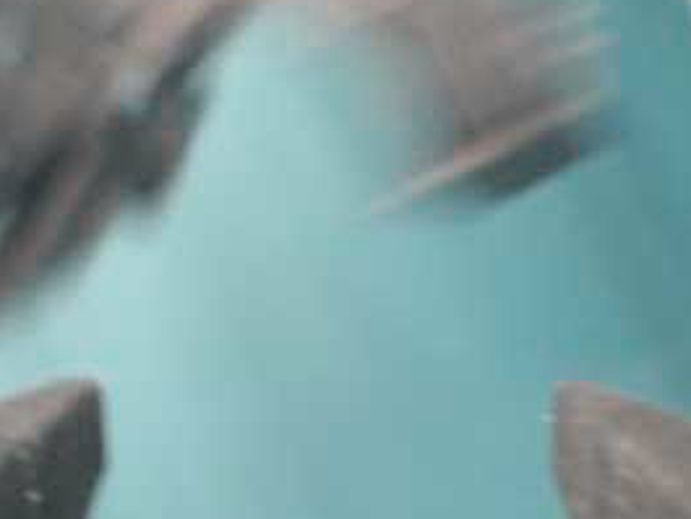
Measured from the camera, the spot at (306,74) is 59 centimeters away.
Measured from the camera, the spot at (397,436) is 51 centimeters away.
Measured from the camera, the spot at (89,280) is 52 centimeters away.
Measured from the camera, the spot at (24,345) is 50 centimeters away.
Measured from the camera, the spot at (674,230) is 59 centimeters away.
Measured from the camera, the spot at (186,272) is 53 centimeters away.
